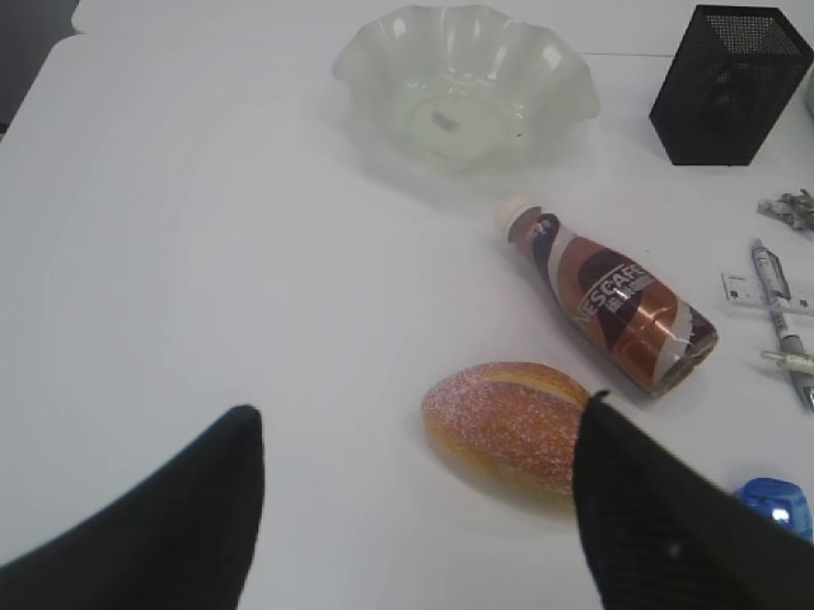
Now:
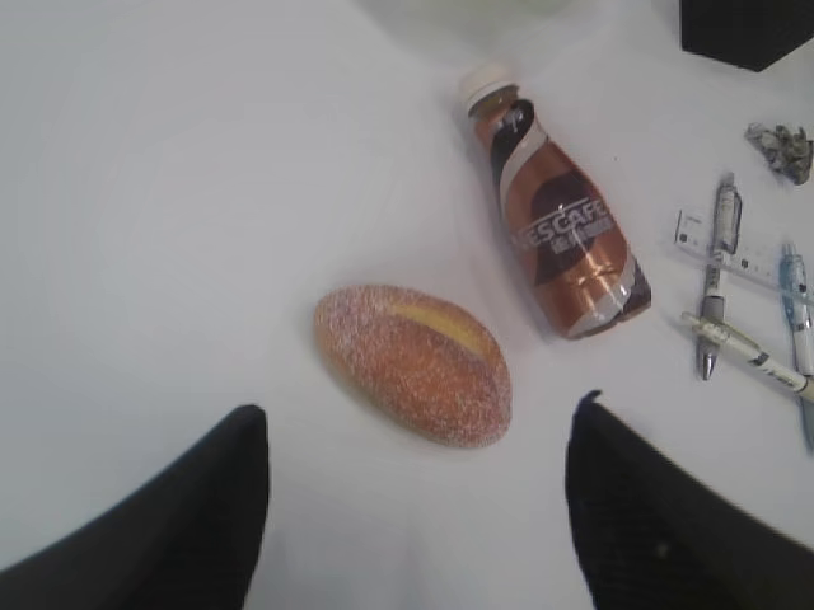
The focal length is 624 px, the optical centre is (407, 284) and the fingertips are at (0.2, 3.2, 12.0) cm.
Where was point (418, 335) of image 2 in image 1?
[511, 388]
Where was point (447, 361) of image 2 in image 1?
[542, 403]
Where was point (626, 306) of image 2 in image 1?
[692, 340]
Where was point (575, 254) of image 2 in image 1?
[629, 308]
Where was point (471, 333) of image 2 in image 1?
[558, 384]
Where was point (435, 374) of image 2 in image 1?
[535, 415]
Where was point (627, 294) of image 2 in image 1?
[689, 329]
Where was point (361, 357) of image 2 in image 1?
[468, 418]
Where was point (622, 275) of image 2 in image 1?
[677, 316]
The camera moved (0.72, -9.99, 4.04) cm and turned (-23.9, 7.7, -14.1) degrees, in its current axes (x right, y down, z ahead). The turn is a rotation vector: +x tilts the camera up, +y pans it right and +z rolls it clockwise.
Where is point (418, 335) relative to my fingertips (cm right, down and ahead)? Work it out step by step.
Match in image 1: (511, 388)
Lens distortion: small
Corrected for the turn = (511, 388) rotated by (23.9, -7.7, 14.1) degrees = (431, 138)
Shift in y = 138 − 335 = -197 px
Pixels from centre = 138 − 284 = -146 px
Depth = (focal length × move down − pixels from centre × move ahead) ÷ shift = (624 × (-9.99) − (-146) × 4.04) ÷ (-197) = (-6233.76 − (-589.84)) ÷ (-197) = -5643.92 ÷ (-197) = 28.6 cm
Right of the camera = (x − centre x) × depth ÷ focal length = (418 − 407) × 28.6 ÷ 624 = 0.5 cm
Down from the camera = (y − centre y) × depth ÷ focal length = (335 − 284) × 28.6 ÷ 624 = 2.3 cm
From the fingertips = (right, down, depth) − fingertips = (0.5, 2.3, 28.6) − (0.2, 3.2, 12.0) = (0.3, -0.9, 16.6) cm
Between the fingers? no
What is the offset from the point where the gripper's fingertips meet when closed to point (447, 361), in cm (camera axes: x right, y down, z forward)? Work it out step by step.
Match in image 1: (542, 403)
Lens distortion: small
Corrected for the turn = (542, 403) rotated by (23.9, -7.7, 14.1) degrees = (456, 160)
Shift in y = 160 − 361 = -201 px
Pixels from centre = 160 − 284 = -124 px
Depth = (focal length × move down − pixels from centre × move ahead) ÷ shift = (624 × (-9.99) − (-124) × 4.04) ÷ (-201) = (-6233.76 − (-500.96)) ÷ (-201) = -5732.8 ÷ (-201) = 28.5 cm
Right of the camera = (x − centre x) × depth ÷ focal length = (447 − 407) × 28.5 ÷ 624 = 1.8 cm
Down from the camera = (y − centre y) × depth ÷ focal length = (361 − 284) × 28.5 ÷ 624 = 3.5 cm
From the fingertips = (right, down, depth) − fingertips = (1.8, 3.5, 28.5) − (0.2, 3.2, 12.0) = (1.6, 0.3, 16.5) cm
Between the fingers? no
